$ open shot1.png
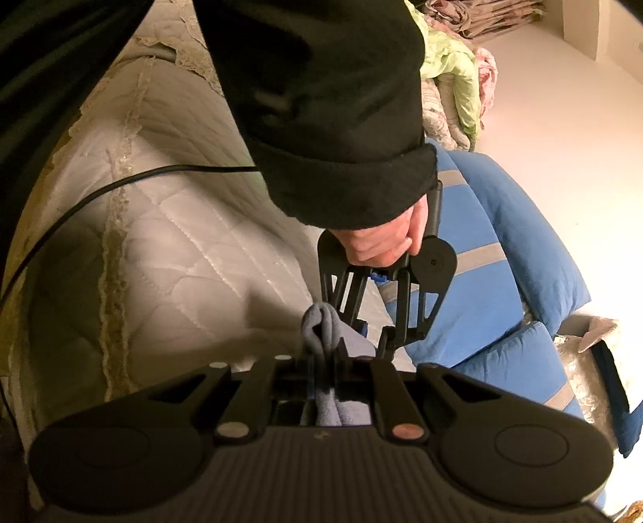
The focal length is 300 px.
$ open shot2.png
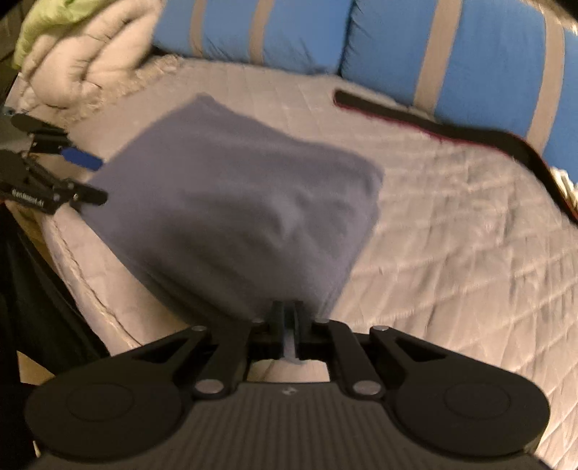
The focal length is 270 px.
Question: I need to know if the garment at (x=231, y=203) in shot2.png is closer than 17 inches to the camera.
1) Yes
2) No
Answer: 1) Yes

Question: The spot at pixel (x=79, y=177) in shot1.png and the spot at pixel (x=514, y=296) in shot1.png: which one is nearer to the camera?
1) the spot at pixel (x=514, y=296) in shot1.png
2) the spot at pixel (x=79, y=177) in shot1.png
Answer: 2) the spot at pixel (x=79, y=177) in shot1.png

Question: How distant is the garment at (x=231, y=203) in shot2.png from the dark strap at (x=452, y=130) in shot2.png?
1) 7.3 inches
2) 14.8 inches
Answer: 2) 14.8 inches

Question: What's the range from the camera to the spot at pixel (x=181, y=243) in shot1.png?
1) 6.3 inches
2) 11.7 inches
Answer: 1) 6.3 inches

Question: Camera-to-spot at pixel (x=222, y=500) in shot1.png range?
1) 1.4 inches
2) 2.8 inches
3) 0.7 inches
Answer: 1) 1.4 inches

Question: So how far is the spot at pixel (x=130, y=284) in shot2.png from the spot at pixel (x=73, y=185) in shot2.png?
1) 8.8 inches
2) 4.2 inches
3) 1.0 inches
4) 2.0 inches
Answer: 2) 4.2 inches

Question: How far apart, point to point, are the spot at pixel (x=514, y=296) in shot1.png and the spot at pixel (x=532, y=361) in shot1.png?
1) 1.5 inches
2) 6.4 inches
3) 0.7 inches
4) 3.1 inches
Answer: 2) 6.4 inches

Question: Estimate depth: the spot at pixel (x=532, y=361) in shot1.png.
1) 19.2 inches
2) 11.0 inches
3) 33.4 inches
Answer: 1) 19.2 inches

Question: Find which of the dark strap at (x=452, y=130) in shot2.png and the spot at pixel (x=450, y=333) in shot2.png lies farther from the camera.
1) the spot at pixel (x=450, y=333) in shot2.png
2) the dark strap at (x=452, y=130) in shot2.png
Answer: 2) the dark strap at (x=452, y=130) in shot2.png

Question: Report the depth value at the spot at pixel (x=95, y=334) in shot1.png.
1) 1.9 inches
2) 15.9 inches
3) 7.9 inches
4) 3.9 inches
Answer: 4) 3.9 inches

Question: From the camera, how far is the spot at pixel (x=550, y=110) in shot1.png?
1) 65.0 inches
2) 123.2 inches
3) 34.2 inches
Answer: 3) 34.2 inches

